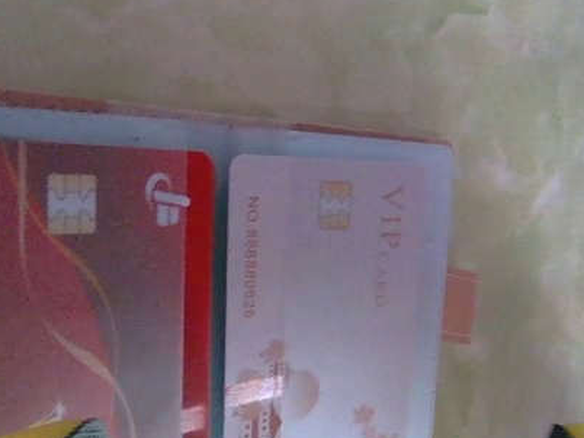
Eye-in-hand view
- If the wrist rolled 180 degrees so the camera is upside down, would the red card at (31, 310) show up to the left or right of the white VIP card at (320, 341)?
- right
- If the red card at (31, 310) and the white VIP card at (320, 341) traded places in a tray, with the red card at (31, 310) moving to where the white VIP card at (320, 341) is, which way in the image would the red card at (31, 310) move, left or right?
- right
